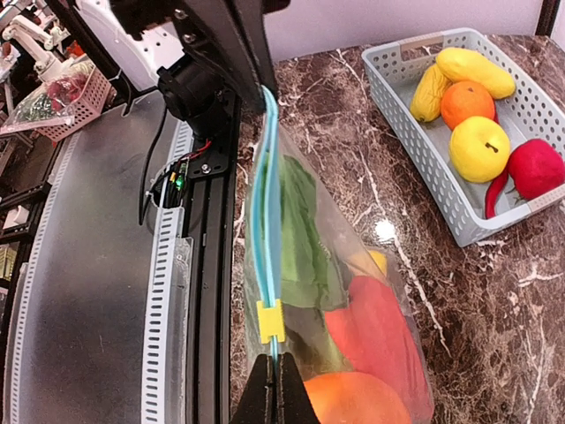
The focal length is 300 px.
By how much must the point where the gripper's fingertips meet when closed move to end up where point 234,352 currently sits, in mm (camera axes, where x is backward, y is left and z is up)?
(-226, 46, -108)

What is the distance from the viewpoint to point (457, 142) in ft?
0.96

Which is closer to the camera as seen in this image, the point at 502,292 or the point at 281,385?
the point at 281,385

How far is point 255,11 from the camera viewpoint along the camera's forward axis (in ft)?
0.34

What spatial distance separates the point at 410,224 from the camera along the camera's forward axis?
330 mm

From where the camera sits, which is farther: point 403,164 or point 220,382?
point 403,164

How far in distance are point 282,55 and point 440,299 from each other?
54.2cm

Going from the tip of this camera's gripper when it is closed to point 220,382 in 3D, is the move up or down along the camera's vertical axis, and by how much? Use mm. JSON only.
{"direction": "down", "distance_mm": 144}

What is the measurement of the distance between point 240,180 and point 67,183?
44.4 centimetres

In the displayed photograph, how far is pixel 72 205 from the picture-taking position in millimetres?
529

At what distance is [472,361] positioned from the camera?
0.24 metres

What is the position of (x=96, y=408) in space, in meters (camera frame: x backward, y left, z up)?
(-0.321, 0.256, -0.282)

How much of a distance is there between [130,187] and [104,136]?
21.7 centimetres

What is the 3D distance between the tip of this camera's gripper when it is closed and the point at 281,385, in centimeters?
2.2

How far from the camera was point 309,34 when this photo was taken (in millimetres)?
536

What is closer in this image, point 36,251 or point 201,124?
point 201,124

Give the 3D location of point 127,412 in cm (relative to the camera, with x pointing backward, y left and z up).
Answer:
(-31.1, 19.6, -26.6)

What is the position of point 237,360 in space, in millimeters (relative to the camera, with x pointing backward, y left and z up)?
(-314, 41, -168)

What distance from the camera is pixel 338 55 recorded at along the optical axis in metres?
0.51

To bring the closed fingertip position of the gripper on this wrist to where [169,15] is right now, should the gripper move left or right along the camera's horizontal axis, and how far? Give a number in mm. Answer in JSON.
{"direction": "left", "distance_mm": 59}

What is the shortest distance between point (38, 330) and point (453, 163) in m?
0.71

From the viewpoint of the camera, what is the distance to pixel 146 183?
0.48 metres

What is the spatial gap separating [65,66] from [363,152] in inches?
47.26

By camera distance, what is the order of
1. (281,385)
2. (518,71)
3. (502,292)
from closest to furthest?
(281,385)
(502,292)
(518,71)

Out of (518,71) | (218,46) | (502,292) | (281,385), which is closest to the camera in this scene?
(281,385)

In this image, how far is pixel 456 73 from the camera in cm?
33.0

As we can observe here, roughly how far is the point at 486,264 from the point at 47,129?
0.96 metres
